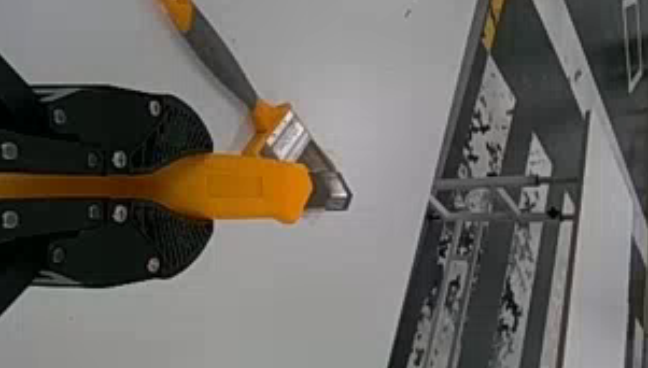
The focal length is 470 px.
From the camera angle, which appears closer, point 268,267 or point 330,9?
point 268,267

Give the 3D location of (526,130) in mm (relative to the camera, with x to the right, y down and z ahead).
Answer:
(1269, -338, 2841)

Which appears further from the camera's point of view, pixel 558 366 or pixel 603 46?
pixel 603 46

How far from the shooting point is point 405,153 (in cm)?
56.6

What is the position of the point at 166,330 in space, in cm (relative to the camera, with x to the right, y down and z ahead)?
(-11.2, 10.5, 34.2)

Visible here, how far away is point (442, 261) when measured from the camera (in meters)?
2.053

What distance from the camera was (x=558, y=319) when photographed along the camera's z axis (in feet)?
10.273

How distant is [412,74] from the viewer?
585mm

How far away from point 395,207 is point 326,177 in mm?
136

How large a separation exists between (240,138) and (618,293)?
1375 millimetres

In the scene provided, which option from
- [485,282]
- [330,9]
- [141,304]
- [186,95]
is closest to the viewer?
[141,304]

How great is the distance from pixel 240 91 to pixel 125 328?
0.193m

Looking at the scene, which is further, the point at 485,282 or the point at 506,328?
the point at 506,328

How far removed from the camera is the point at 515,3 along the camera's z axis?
2810mm

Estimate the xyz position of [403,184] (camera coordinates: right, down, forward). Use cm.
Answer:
(9.7, 0.0, 56.1)

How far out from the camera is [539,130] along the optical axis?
3.011m

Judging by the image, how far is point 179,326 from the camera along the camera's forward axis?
13.76 inches

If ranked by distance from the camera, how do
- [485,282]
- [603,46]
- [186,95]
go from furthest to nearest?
1. [603,46]
2. [485,282]
3. [186,95]

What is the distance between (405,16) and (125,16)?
1.177 feet

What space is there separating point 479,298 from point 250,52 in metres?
2.172

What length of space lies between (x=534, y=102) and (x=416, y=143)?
8.985ft

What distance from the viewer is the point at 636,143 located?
5414 millimetres

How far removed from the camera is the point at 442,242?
206.3 centimetres
